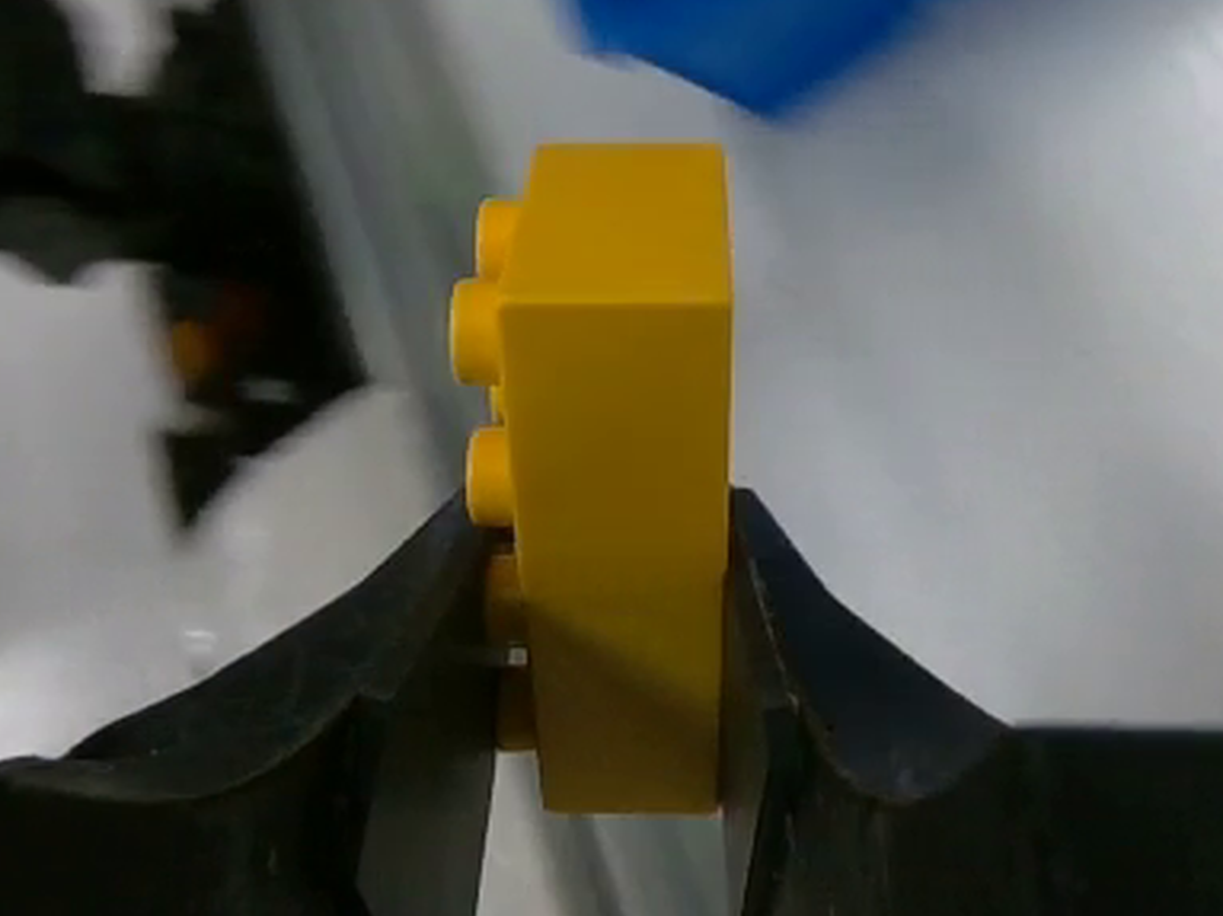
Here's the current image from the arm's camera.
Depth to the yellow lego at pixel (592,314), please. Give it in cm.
approximately 10.0 cm
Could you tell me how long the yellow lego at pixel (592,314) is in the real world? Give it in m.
approximately 0.069 m
